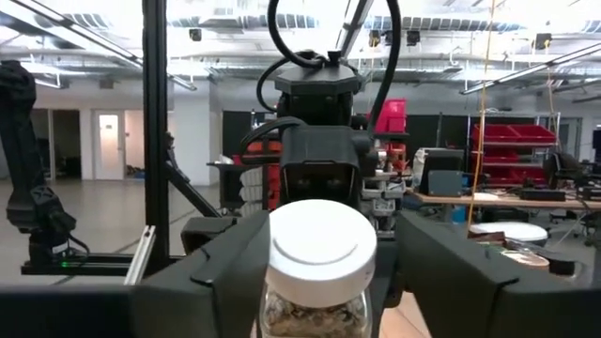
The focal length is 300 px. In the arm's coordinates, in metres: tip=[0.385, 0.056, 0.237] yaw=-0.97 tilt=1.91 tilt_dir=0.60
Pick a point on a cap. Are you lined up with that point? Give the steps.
Cap: pixel (321, 243)
Going straight down, the gripper lands at: (331, 240)
Gap right in the picture ≈ -0.003 m
Gap up in the picture ≈ -0.001 m
Picture right, in the arm's axes = (cos(yaw), sin(yaw)) = (cos(-0.97), sin(-0.97)) = (0.565, -0.825)
Picture up, in the arm's axes = (-sin(yaw), cos(yaw)) = (0.825, 0.565)
Move = gap right × picture right + gap up × picture up = -0.003 × (0.565, -0.825) + (-0.001) × (0.825, 0.565) = (-0.003, 0.002) m
New position = tip + move = (0.385, 0.056) + (-0.003, 0.002) = (0.382, 0.058) m
Length of the move = √((-0.003)² + 0.002²) = 0.004 m
Lined up (within 0.02 m)? 0.004 < 0.02, so yes
